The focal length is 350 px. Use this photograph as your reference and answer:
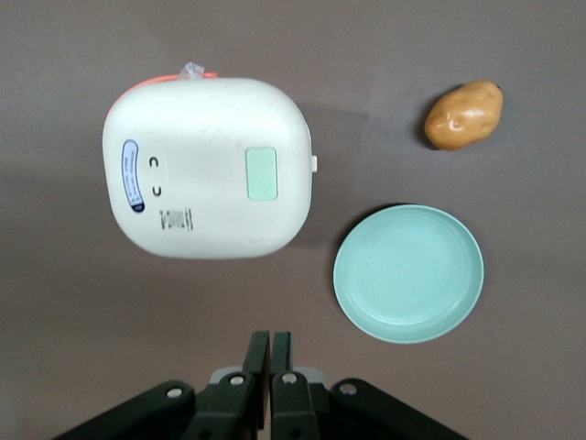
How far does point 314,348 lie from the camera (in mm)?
532

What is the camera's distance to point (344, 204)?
1.582ft

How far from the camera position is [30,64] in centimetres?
48.2

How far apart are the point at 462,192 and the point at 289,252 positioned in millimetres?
247

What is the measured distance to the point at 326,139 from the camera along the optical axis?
0.466 meters

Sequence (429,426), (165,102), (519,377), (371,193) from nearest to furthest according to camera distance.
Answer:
(429,426) → (165,102) → (371,193) → (519,377)

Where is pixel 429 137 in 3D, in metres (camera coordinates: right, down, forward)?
(0.159, -0.099, 0.422)

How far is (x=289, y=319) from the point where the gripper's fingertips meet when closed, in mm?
382

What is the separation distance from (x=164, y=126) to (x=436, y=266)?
38.2cm

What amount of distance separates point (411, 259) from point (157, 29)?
455 millimetres

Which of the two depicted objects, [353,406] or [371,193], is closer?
[353,406]

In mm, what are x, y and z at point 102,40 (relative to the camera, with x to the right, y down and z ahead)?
(-260, -240, 466)

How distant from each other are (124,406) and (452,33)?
1.612 ft

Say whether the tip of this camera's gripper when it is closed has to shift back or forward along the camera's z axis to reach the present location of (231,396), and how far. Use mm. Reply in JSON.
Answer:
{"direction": "back", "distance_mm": 55}

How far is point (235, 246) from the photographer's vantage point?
0.319 m

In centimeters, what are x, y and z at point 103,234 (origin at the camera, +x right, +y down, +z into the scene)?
(-29.0, 2.0, 52.5)

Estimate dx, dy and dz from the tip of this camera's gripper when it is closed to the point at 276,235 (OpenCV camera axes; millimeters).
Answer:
(-9, -40, 162)

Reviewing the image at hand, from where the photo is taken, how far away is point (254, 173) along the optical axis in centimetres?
29.6

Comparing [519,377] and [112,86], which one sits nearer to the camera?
[112,86]

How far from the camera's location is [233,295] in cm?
52.6

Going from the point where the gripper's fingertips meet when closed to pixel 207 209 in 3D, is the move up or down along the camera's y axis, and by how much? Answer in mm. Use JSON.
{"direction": "up", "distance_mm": 63}

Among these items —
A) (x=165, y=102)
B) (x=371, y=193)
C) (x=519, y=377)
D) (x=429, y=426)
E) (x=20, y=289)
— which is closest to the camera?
(x=429, y=426)

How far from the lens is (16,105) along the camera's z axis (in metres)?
0.497

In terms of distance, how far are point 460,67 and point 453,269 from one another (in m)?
0.261

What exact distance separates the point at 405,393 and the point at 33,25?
2.433 feet

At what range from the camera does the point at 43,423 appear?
61.3 cm

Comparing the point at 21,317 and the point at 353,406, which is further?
the point at 21,317
